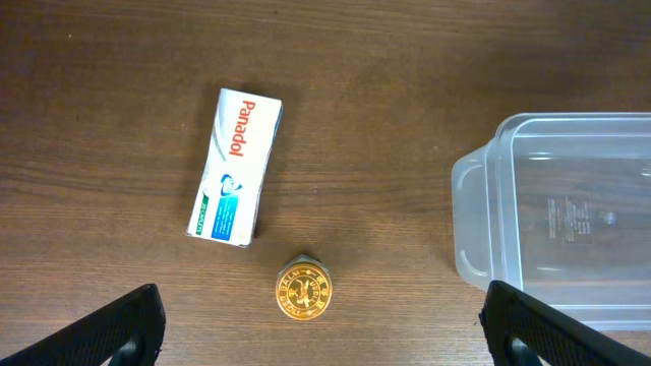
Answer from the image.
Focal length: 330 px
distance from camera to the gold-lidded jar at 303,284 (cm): 23.1
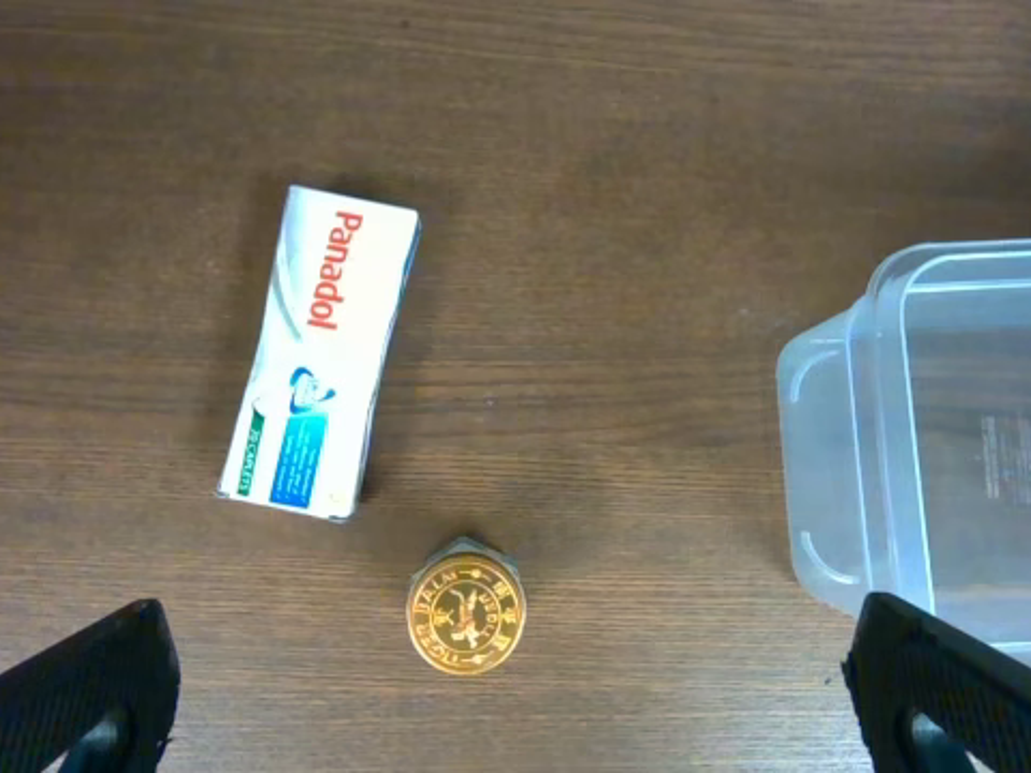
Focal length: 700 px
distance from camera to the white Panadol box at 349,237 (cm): 26.7
